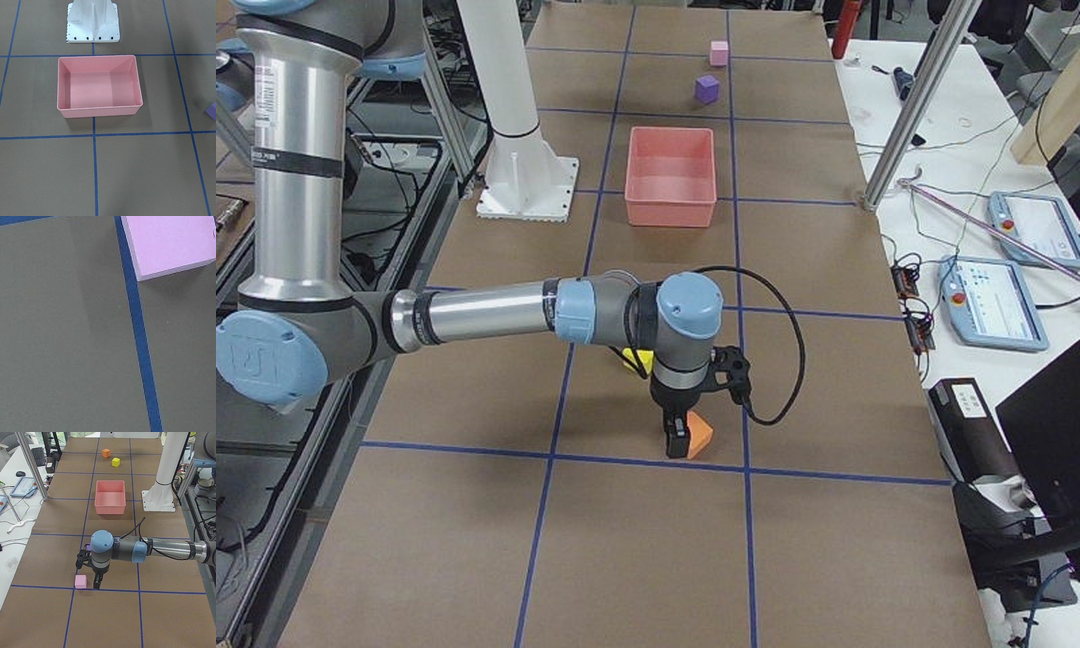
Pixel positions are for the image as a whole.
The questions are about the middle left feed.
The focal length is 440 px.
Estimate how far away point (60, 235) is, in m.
0.39
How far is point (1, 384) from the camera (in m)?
0.39
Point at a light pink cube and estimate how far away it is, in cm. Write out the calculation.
Position in the image: (170, 230)
Edge pixels: (127, 240), (214, 218)
Span in the image = √((214 − 127)² + (240 − 218)²) = 90 px
Actual span ≈ 6.6 cm
Depth = focal length × actual span ÷ span in the image = 440 × 6.6 ÷ 90 = 32.3 cm
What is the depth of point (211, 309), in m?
0.38
